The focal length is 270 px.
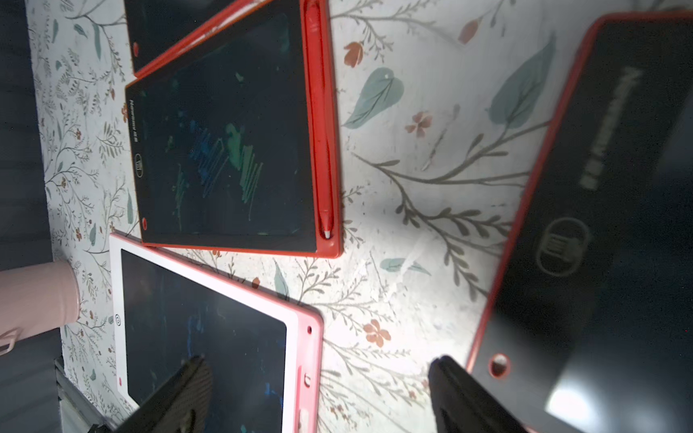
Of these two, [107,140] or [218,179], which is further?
[107,140]

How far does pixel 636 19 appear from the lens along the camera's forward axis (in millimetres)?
93

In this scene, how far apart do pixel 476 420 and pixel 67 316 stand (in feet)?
1.688

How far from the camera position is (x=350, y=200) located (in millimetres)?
148

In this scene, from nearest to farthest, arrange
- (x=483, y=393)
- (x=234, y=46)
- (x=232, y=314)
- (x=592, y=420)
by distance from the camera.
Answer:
(x=483, y=393)
(x=592, y=420)
(x=234, y=46)
(x=232, y=314)

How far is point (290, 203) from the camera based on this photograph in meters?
0.162

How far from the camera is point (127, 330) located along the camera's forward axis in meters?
0.282

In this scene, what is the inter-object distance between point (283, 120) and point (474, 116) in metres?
0.100

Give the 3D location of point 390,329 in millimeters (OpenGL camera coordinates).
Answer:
(22, -55, -144)

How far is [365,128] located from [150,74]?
206mm

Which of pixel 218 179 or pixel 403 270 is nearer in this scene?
pixel 403 270

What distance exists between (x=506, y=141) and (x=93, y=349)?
20.22 inches

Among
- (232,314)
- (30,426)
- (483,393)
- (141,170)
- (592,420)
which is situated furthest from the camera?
(30,426)

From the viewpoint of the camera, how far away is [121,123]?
25.9 cm

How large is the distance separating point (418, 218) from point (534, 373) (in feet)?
0.236

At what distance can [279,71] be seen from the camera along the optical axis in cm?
15.7

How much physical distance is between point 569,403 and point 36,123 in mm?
694

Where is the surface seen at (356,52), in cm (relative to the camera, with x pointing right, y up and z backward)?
(0.4, 7.7, -13.8)

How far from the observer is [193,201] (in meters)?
0.206

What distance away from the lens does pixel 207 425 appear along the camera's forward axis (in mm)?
223

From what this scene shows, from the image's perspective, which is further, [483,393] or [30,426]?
[30,426]

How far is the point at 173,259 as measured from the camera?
0.226 metres

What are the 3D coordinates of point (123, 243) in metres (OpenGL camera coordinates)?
(-0.233, -0.026, -0.266)
